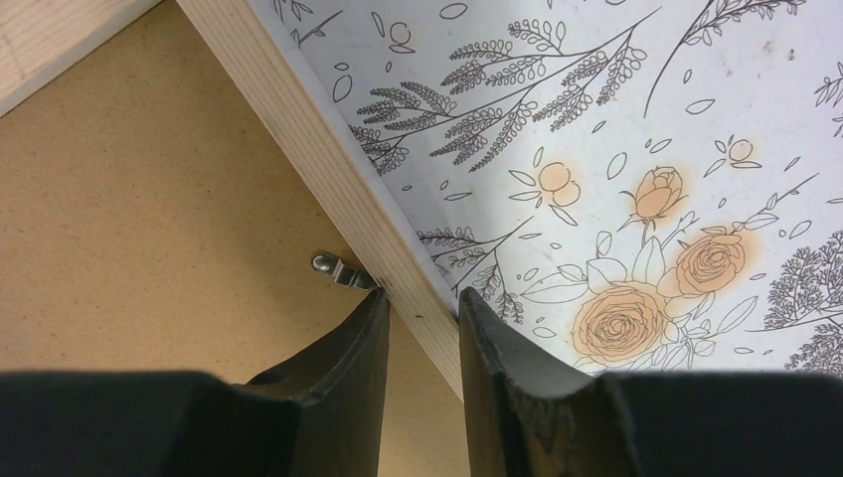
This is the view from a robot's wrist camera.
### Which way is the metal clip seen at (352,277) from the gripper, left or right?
left

